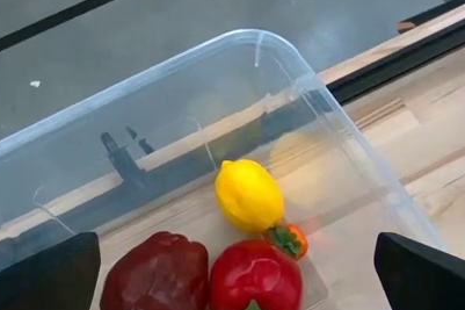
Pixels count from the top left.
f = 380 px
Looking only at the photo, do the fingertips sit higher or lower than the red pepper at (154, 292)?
higher

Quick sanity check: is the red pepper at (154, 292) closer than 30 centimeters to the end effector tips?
yes

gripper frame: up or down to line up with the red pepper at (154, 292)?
down

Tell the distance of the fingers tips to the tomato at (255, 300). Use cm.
around 15.9 centimeters

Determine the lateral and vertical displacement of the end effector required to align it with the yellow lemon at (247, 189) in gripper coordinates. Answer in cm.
right 2.1 centimeters / down 4.9 centimeters

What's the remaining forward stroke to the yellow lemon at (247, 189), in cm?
around 18.4 centimeters

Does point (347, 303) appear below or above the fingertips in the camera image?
below

